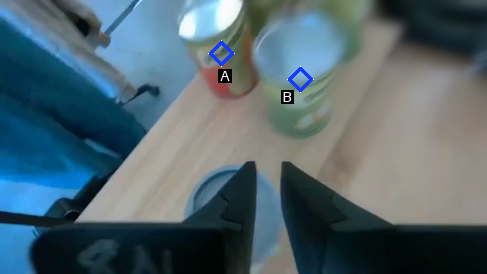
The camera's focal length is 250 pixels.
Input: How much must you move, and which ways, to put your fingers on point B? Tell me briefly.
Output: Shift 0.030 meters right, 0.031 meters up and 0.083 meters forward.
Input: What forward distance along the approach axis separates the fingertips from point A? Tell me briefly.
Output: 0.150 meters more.
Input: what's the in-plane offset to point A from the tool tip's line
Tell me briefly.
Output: Approximately 0.031 meters left and 0.046 meters up.
